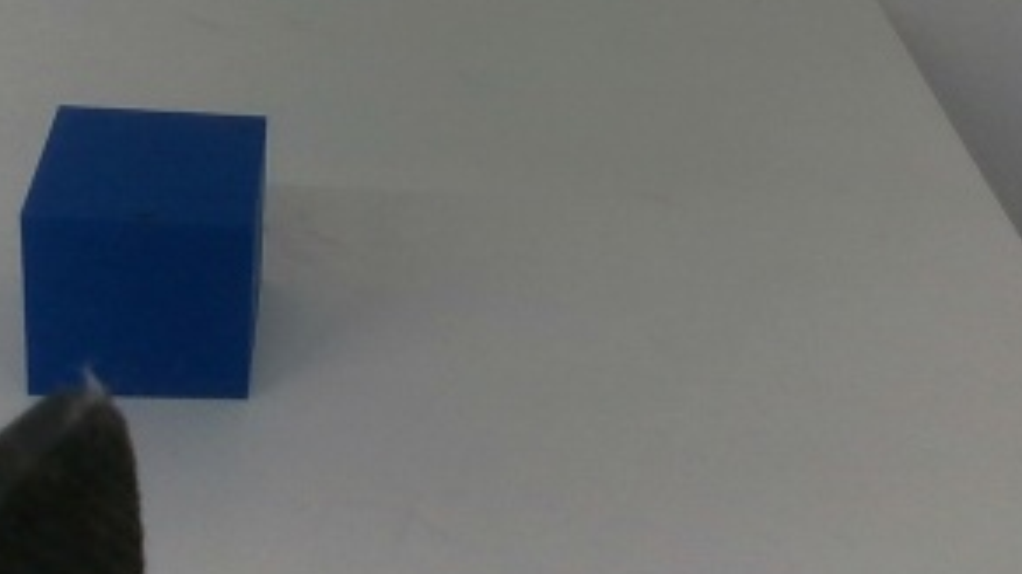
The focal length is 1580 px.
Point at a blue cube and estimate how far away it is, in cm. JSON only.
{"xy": [141, 211], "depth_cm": 36.2}
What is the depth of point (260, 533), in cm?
34.4
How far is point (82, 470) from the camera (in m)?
0.10
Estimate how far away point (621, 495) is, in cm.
36.9
